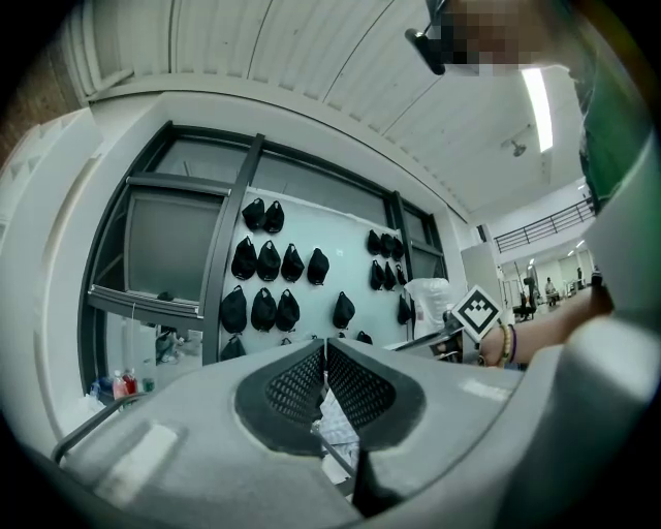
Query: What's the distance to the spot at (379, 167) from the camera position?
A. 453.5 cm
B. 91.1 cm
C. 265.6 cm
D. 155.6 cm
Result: D. 155.6 cm
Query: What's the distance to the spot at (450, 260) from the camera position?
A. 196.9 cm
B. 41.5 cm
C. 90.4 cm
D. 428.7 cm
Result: A. 196.9 cm
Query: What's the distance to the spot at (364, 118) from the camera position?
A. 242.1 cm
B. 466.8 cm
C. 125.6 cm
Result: C. 125.6 cm
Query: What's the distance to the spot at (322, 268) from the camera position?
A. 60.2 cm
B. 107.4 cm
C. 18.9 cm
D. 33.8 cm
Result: B. 107.4 cm
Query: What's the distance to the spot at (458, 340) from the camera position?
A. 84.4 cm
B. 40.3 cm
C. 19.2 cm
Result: C. 19.2 cm
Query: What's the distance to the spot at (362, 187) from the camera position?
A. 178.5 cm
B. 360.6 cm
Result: A. 178.5 cm
